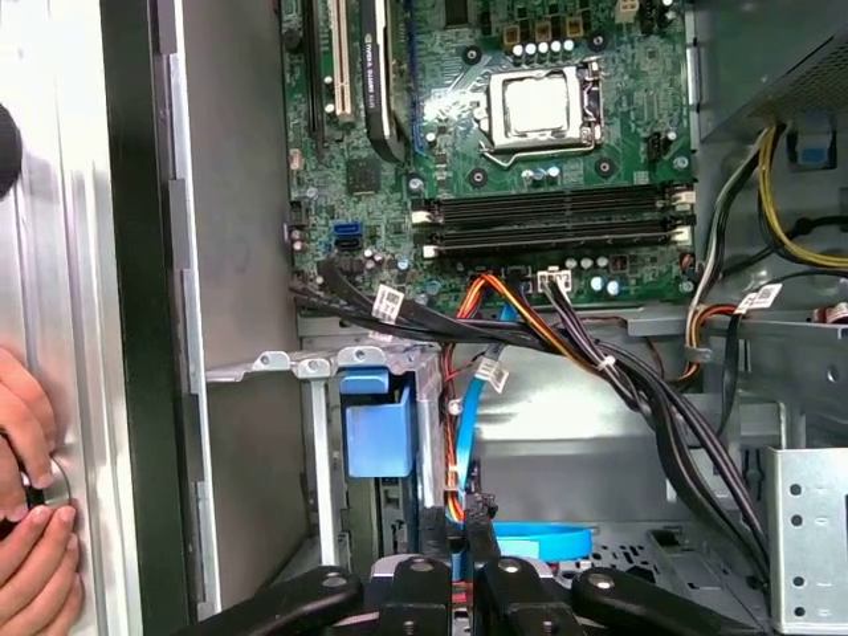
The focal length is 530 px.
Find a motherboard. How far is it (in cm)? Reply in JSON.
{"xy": [505, 138], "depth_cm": 31.2}
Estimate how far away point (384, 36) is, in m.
0.25
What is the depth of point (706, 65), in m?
0.30
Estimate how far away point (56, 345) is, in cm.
38.0
